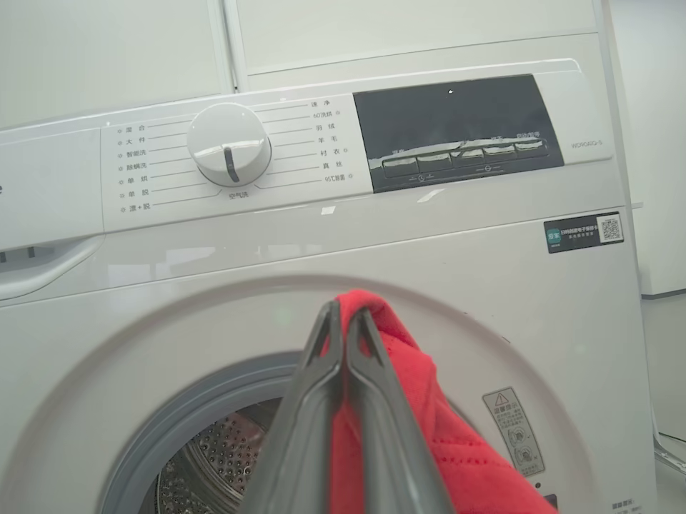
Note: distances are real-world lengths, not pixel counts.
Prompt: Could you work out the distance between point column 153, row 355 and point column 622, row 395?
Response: 33.1 cm

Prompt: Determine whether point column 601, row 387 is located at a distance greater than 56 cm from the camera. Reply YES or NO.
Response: NO

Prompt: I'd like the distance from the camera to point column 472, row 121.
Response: 24.9 cm

